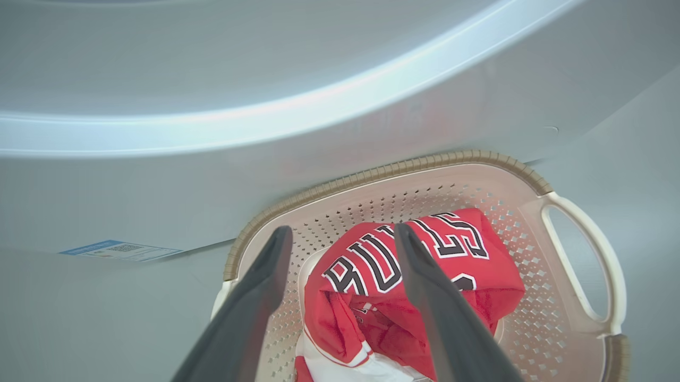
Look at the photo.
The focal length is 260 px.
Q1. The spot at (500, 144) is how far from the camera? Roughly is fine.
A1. It's 26 cm away.

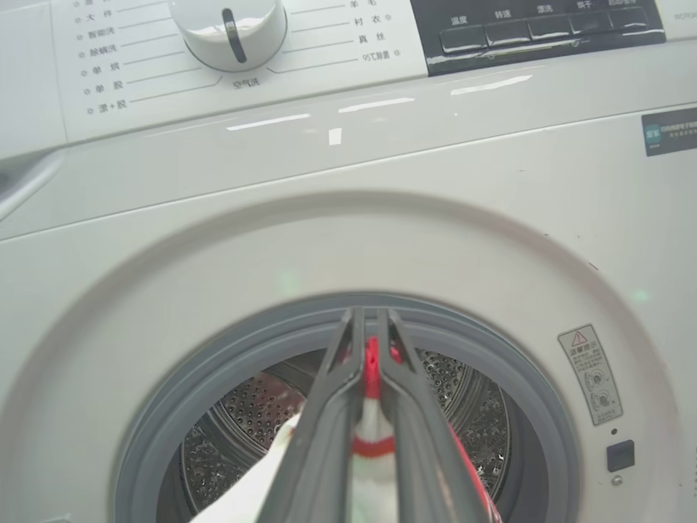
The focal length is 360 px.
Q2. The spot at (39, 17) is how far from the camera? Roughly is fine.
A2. It's 17 cm away.

